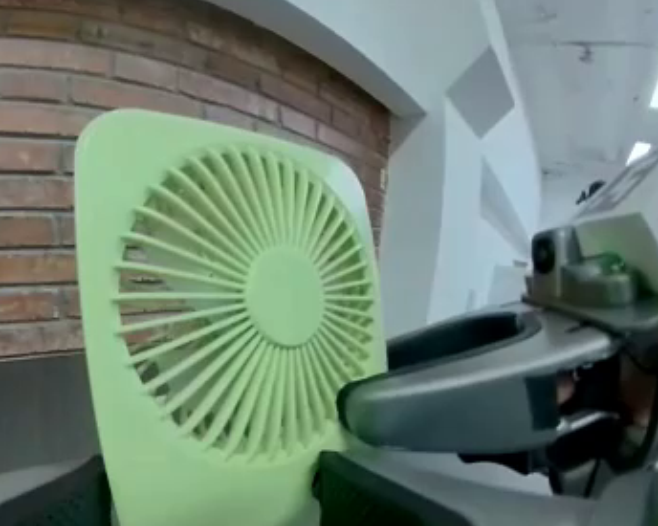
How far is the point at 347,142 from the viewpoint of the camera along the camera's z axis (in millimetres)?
844

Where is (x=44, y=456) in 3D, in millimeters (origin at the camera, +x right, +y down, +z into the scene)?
(-237, 168, 133)

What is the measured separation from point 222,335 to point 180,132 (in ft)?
0.20

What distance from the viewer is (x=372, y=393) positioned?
0.10 meters

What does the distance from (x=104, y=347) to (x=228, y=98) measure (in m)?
0.62

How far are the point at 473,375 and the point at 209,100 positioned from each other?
0.61 m

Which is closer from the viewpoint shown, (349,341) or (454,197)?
(349,341)

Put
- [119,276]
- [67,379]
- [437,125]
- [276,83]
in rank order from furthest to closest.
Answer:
1. [437,125]
2. [276,83]
3. [67,379]
4. [119,276]

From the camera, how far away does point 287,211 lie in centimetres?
10.3

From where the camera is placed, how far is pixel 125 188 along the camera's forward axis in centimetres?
6.2

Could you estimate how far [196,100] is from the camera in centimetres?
48.6

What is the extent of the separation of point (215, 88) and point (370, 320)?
1.928 feet

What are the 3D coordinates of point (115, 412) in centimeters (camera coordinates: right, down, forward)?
(-4.8, 3.5, 4.9)

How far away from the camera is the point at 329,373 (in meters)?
0.10

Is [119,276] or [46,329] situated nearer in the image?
[119,276]

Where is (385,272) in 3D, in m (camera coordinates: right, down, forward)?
(0.190, 0.030, 1.025)

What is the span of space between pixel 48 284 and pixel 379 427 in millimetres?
485

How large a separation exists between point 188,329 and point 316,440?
0.193 ft

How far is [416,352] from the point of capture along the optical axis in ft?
0.55

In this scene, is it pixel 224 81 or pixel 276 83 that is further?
pixel 276 83

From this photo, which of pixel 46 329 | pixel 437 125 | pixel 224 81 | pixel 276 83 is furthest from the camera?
pixel 437 125

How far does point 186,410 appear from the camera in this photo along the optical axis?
0.06m

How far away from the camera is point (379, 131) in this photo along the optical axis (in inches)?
38.37
